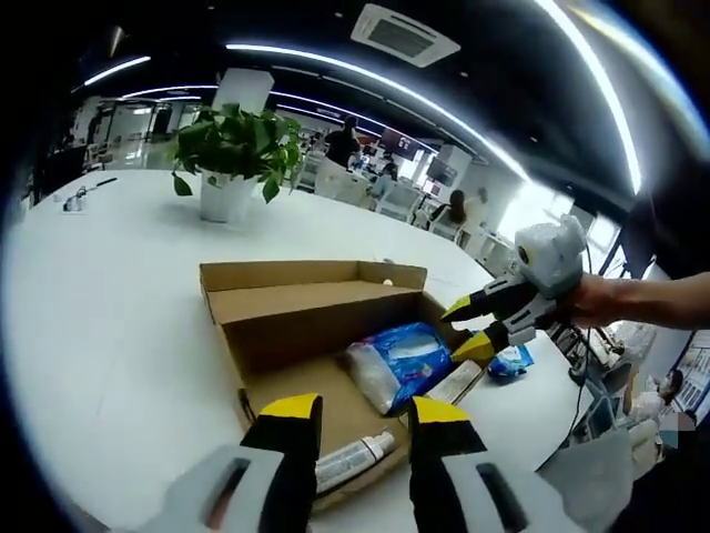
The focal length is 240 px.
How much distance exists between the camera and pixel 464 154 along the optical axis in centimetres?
483.0

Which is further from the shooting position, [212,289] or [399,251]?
[399,251]

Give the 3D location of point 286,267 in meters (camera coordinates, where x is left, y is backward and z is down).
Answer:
(0.124, -0.354, -0.034)

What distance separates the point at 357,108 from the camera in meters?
4.545

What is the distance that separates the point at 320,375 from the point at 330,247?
0.387 m

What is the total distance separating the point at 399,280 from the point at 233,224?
0.420m

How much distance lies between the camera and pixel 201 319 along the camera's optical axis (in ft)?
0.828

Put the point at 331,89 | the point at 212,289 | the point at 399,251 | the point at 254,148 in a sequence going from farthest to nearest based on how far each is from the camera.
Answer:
the point at 331,89
the point at 399,251
the point at 254,148
the point at 212,289

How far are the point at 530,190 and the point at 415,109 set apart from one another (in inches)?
119.34

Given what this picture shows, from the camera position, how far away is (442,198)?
12.284 ft

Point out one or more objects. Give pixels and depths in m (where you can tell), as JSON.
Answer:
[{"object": "white table", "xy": [99, 301]}, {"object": "blue soft pack", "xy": [399, 359], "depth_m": 0.263}, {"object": "shoe box", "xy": [294, 285]}, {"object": "white tube", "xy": [353, 455], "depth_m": 0.167}, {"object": "potted plant", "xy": [234, 150], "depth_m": 0.347}]

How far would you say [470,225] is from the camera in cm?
311.4

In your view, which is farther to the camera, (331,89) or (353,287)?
(331,89)

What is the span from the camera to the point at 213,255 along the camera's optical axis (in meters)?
0.367

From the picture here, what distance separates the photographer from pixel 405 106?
12.531 feet

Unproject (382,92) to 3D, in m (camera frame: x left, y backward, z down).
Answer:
(-0.340, -3.533, -4.005)

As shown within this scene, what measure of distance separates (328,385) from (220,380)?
0.413 ft

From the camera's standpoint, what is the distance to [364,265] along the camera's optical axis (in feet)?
1.489
